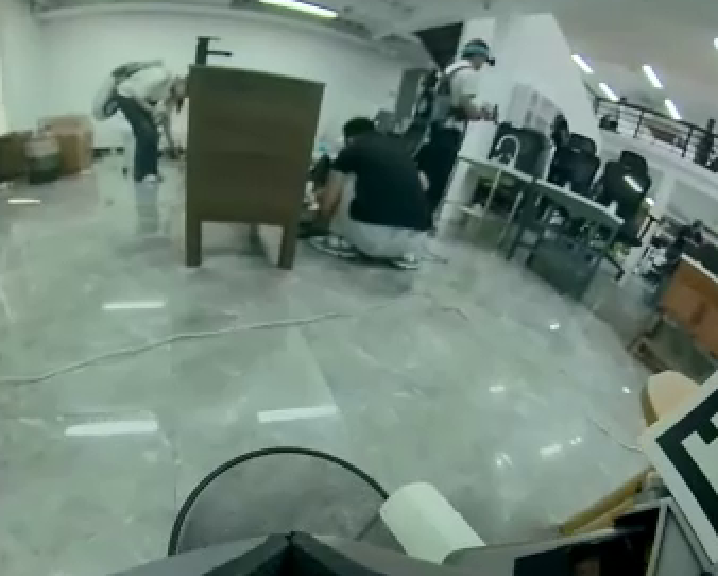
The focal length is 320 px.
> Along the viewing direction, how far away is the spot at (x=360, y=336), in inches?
42.0
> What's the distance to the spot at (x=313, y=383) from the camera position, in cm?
79.1
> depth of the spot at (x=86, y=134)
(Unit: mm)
2645
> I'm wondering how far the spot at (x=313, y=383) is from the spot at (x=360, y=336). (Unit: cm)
31.0
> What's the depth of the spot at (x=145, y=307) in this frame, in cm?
87.9
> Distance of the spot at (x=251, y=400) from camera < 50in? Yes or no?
yes
